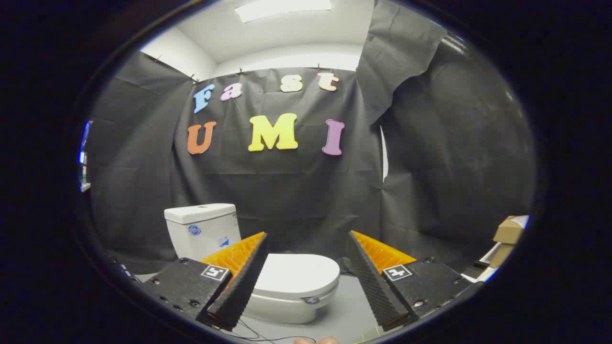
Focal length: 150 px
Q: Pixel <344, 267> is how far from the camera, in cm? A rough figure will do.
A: 103cm
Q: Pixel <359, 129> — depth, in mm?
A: 1075mm
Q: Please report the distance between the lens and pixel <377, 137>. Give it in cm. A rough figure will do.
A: 99cm
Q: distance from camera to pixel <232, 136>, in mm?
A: 1094mm
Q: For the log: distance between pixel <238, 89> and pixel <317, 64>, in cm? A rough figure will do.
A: 82cm
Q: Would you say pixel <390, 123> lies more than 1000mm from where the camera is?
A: No
